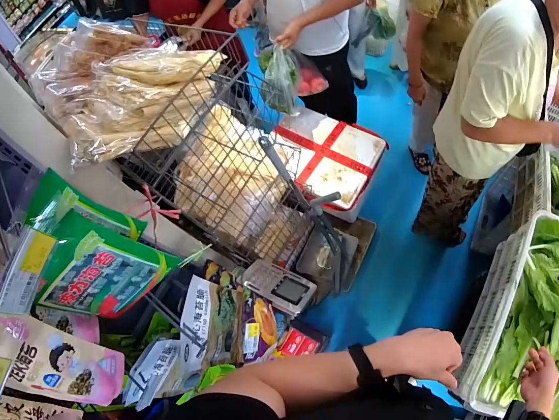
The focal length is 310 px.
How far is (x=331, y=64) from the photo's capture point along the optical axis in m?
1.31

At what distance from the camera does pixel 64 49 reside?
0.60 m

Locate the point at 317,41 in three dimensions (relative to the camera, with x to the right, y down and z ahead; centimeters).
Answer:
(13.7, -67.9, 112.7)

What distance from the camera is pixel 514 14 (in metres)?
0.45

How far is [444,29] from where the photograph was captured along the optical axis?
89.5cm

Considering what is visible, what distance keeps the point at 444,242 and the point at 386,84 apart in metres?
1.33

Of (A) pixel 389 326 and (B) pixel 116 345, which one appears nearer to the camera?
(B) pixel 116 345

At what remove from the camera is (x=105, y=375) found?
317 millimetres

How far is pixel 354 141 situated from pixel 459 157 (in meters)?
0.65

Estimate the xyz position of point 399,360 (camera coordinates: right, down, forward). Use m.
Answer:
(0.166, 0.225, 0.396)

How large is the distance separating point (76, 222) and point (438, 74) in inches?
51.33

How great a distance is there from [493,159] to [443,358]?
73.3 cm

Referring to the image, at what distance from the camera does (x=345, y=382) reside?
0.41m

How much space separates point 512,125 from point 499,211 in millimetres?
1210

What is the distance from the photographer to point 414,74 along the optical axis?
1.07 metres

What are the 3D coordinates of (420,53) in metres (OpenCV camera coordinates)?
(0.532, -0.603, 1.006)

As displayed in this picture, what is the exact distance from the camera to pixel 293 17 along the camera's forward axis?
104.5 cm

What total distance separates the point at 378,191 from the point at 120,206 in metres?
1.45

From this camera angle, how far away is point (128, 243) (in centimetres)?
31.2
